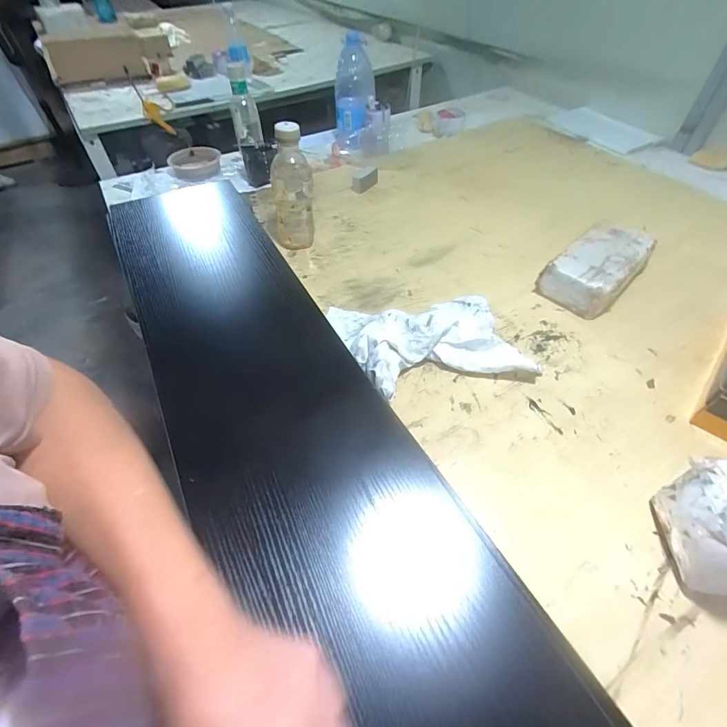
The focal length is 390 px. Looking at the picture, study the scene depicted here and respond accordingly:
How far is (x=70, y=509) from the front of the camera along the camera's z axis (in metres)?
0.25

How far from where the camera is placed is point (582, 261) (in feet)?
2.11

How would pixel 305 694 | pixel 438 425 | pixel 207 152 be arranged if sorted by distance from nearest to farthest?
pixel 305 694 → pixel 438 425 → pixel 207 152

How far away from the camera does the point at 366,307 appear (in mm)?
675

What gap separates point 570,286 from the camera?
25.16 inches

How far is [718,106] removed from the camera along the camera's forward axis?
96.6cm

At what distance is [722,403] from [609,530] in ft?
0.71

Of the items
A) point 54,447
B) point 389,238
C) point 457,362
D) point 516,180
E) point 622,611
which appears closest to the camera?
point 54,447

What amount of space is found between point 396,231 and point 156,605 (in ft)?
2.46

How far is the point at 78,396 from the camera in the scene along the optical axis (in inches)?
11.54

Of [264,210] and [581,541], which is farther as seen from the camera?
[264,210]

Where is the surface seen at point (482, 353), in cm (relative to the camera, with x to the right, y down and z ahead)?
(17.1, -1.4, 56.4)

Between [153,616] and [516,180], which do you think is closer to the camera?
[153,616]

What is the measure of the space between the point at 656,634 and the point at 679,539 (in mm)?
91

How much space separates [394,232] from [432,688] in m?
0.74

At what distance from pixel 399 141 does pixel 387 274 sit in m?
0.49

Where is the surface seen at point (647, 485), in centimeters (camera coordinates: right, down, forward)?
(33.4, 14.4, 46.3)

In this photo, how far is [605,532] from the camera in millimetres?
434

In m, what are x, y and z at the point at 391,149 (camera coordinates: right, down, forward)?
(0.071, -0.544, 0.999)

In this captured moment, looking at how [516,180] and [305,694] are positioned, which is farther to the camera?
[516,180]

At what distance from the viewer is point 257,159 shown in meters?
1.03

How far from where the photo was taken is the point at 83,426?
27.8 centimetres

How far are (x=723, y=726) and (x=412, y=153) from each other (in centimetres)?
110.6
